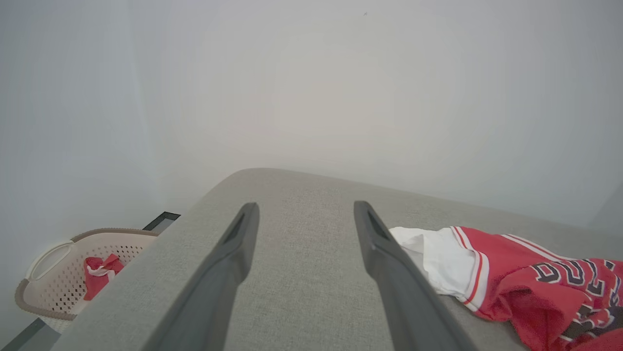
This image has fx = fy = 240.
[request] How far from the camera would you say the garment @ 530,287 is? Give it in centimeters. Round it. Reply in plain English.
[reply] About 22cm.
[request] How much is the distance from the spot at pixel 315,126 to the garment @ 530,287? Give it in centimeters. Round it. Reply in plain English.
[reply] Best guess: 51cm.
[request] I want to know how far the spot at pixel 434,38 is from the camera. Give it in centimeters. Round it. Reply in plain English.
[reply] Maybe 51cm.
